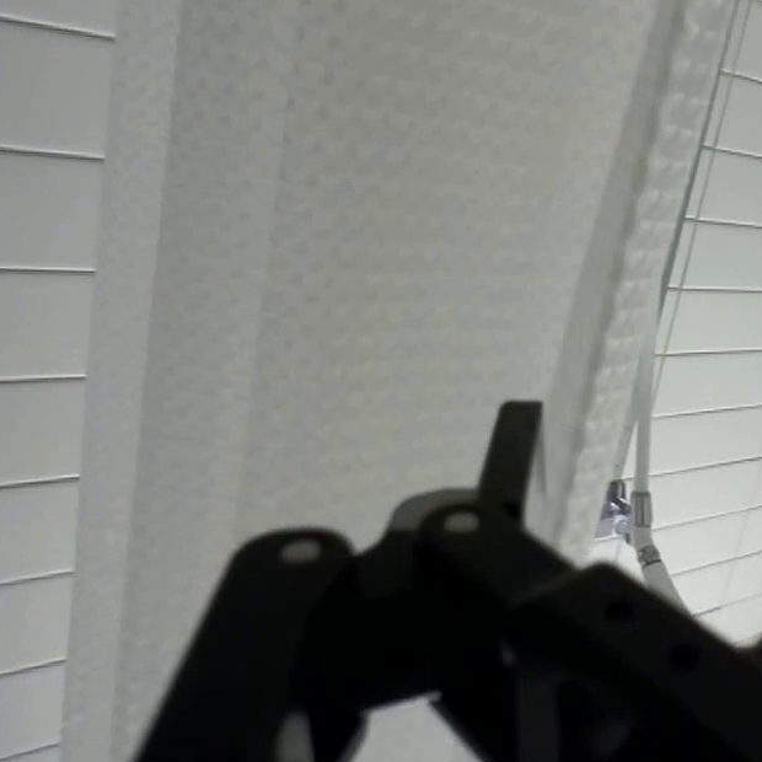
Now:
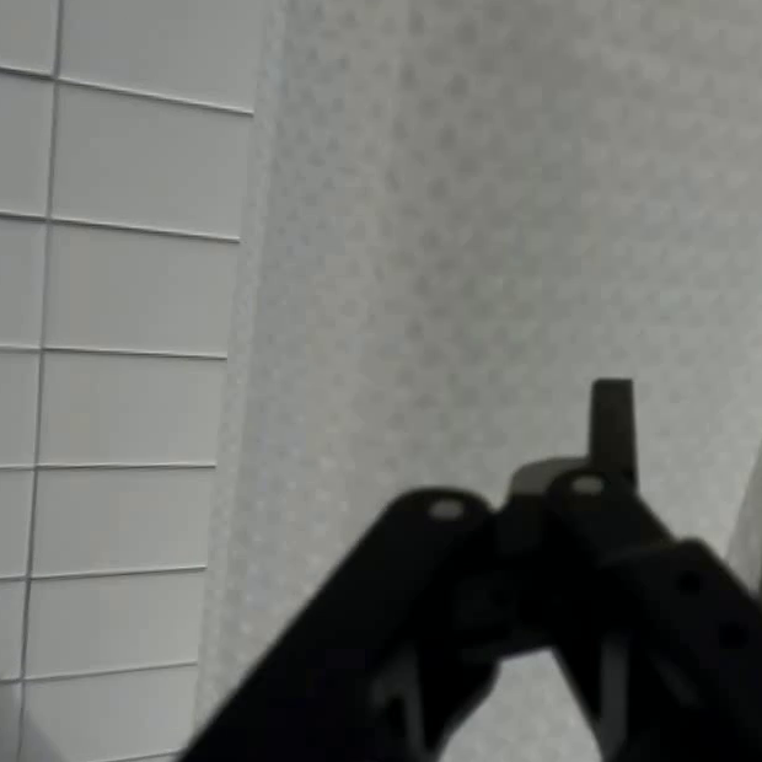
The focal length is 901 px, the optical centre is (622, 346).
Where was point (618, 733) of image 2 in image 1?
on the gripper
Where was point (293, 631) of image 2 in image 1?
on the gripper
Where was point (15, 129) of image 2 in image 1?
out of view
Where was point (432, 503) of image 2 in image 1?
on the gripper
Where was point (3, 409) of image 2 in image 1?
out of view
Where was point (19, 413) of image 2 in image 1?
out of view
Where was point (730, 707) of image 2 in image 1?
on the gripper
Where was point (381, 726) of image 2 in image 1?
on the gripper
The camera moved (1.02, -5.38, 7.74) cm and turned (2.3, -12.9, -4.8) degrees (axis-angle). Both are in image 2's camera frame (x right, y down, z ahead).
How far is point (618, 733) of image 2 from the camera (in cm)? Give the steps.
In image 1: it moves with the camera, so can't triangulate
Depth ≈ 10.5 cm
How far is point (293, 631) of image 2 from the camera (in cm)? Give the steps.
In image 1: it moves with the camera, so can't triangulate
Depth ≈ 9.5 cm
